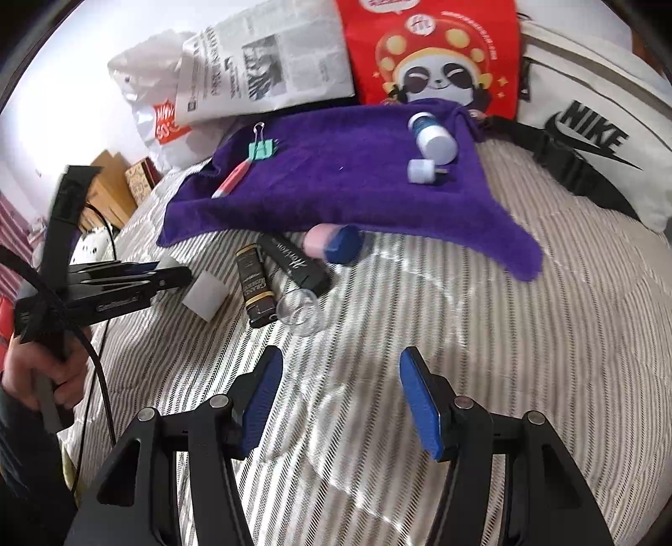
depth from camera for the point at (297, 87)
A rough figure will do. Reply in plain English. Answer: The point at (297, 87) is at a depth of 0.28 m.
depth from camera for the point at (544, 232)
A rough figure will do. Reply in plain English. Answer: The point at (544, 232) is at a depth of 0.17 m.
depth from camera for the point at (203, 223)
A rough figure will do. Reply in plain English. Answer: The point at (203, 223) is at a depth of 0.24 m.
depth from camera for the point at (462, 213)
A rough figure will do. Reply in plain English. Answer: The point at (462, 213) is at a depth of 0.16 m.
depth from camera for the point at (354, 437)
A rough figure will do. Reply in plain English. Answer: The point at (354, 437) is at a depth of 0.12 m.
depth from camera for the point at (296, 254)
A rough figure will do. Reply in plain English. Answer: The point at (296, 254) is at a depth of 0.19 m.
